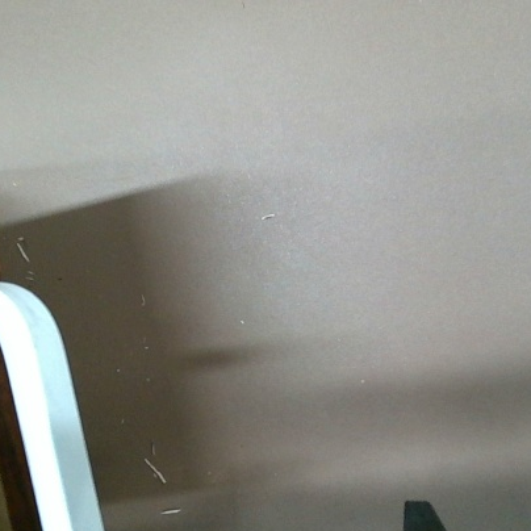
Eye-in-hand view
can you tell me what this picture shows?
a close view of a plain greyish-beige surface with soft shadows and small pale specks, plus a white rounded edge at the left and a small dark tip at the bottom.
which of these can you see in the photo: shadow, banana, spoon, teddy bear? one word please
shadow
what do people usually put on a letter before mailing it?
a postage stamp
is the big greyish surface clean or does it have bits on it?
has bits on it
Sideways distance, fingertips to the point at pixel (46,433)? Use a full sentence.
The left/right displacement of the point at pixel (46,433) relative to the tool tip is 4cm left.
